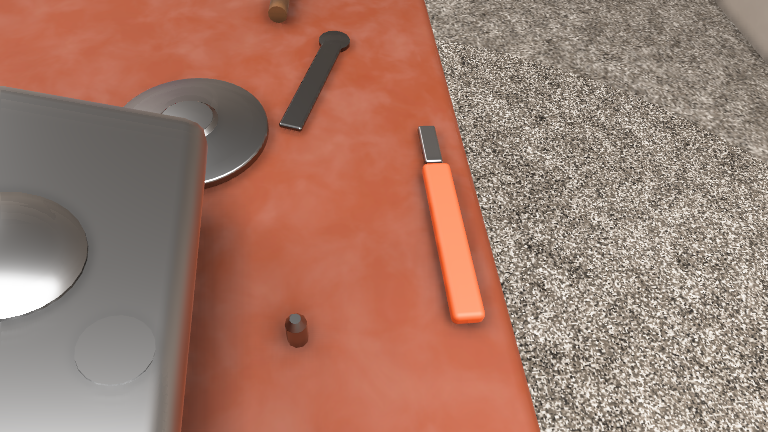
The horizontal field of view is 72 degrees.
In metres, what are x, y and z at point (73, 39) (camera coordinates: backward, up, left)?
(-0.590, 0.195, 0.344)

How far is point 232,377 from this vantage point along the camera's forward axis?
377 mm

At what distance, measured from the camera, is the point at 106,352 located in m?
0.261

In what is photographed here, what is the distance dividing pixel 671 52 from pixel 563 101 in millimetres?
557

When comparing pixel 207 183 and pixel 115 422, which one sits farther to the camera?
pixel 207 183

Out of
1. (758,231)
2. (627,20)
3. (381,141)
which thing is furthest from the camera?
(627,20)

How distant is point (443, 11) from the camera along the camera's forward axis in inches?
79.64

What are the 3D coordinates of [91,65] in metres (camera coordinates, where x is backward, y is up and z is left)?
(-0.566, 0.160, 0.311)

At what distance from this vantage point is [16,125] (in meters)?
0.317

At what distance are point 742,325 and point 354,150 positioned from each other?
1.235 m

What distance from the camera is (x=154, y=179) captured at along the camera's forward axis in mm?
330

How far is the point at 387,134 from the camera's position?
0.533m

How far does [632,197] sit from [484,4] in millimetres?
998

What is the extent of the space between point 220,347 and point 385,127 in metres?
0.267

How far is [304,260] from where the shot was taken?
0.439 meters

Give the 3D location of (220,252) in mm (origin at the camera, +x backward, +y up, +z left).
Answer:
(-438, -30, 135)

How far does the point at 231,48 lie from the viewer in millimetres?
599

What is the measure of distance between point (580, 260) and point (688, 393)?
0.380 meters

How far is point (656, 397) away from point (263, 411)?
3.578 ft

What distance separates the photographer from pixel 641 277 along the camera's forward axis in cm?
135.9

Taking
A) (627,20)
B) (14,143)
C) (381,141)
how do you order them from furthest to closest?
(627,20) → (381,141) → (14,143)

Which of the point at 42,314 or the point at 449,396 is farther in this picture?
the point at 449,396

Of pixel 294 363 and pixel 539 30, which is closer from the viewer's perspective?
pixel 294 363
